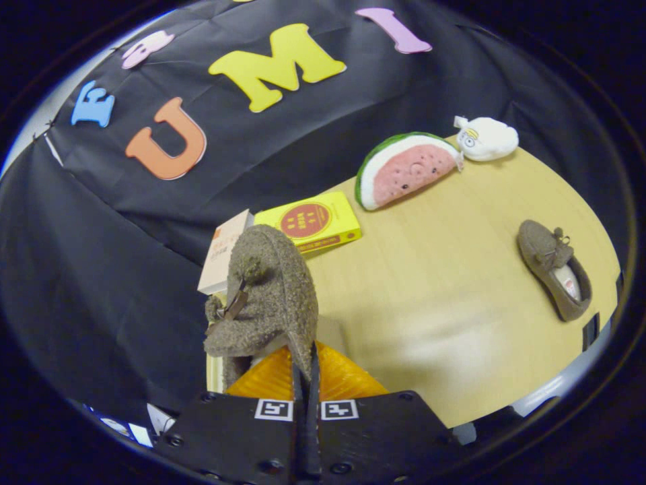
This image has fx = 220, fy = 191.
Q: hey which is further back, the watermelon plush seen at x=406, y=168 or the yellow book seen at x=311, y=221
A: The yellow book.
Q: hey which is further back, the pale book seen at x=221, y=254 or the wooden table seen at x=443, y=303
A: The pale book.
Q: hey which is further back, point x=350, y=329 or point x=393, y=100
A: Point x=393, y=100.
Q: hey which is further back, point x=396, y=314 or point x=370, y=105
A: Point x=370, y=105.
Q: hey which is further back, point x=200, y=343 or point x=453, y=215
A: Point x=200, y=343.
Q: distance camera point x=284, y=188
A: Around 31.6 inches.
Q: Give me the direct distance from the watermelon plush seen at x=406, y=168 to the wooden table seen at x=443, y=303.
A: Around 13.4 inches.
